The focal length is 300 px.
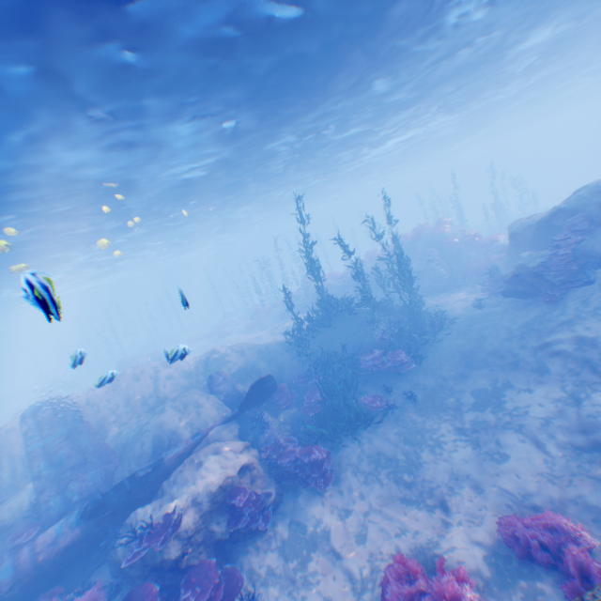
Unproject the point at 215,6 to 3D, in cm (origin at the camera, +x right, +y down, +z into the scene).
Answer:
(-215, -745, 760)

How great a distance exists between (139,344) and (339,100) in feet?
159

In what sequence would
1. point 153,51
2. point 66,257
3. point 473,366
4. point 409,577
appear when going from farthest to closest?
point 66,257 > point 473,366 > point 153,51 > point 409,577

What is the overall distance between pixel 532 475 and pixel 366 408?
553cm

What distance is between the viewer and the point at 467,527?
7402mm

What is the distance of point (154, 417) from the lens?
12469 millimetres

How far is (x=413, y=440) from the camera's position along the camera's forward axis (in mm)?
10398

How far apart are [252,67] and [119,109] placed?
15.5 feet

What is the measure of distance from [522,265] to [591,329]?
12.8ft

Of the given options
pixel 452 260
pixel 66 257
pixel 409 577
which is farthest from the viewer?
pixel 66 257

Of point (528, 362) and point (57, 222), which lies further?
point (57, 222)

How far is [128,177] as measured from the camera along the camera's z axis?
15.4 meters

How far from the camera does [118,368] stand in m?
28.8

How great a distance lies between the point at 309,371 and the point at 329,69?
13.2 m

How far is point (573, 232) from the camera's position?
1156 centimetres

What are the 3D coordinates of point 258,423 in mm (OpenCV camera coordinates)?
(-1694, 4967, 12180)

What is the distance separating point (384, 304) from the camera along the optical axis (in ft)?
54.7

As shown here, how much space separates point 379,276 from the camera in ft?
59.6

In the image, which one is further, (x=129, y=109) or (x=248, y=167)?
(x=248, y=167)

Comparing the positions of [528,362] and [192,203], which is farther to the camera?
[192,203]

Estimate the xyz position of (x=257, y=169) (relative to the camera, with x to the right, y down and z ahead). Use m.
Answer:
(-3.13, -9.60, 22.02)

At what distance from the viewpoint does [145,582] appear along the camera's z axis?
297 inches

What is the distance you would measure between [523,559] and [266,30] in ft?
48.5
